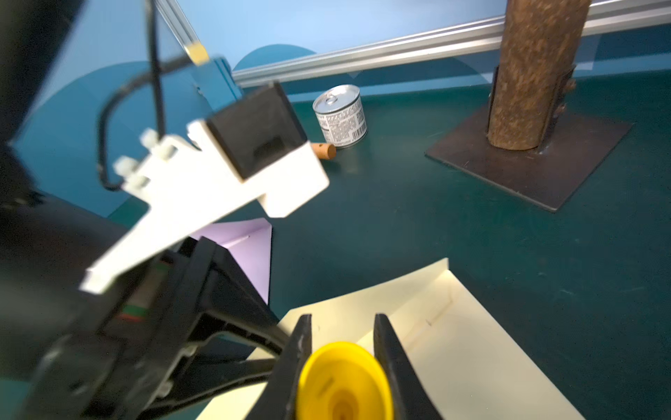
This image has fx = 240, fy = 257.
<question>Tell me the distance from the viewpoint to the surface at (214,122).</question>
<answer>9.2 cm</answer>
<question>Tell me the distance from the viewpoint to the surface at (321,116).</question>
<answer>37.2 cm</answer>
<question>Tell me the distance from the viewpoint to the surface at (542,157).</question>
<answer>26.0 cm</answer>
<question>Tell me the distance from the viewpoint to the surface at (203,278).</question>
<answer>11.4 cm</answer>
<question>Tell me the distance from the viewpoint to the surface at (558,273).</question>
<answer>18.6 cm</answer>
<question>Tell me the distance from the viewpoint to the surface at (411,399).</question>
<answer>6.2 cm</answer>
